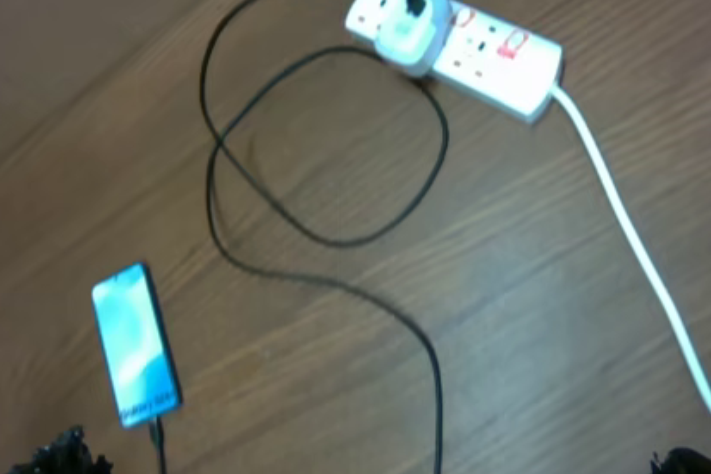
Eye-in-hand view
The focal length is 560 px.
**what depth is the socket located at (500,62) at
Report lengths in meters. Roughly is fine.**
Depth: 0.47 meters.

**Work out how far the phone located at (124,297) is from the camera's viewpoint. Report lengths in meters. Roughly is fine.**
0.59 meters or so.

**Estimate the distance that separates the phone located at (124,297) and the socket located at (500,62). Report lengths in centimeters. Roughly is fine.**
It comes to 44 centimeters.

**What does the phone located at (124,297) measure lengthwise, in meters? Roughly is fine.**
0.16 meters end to end.

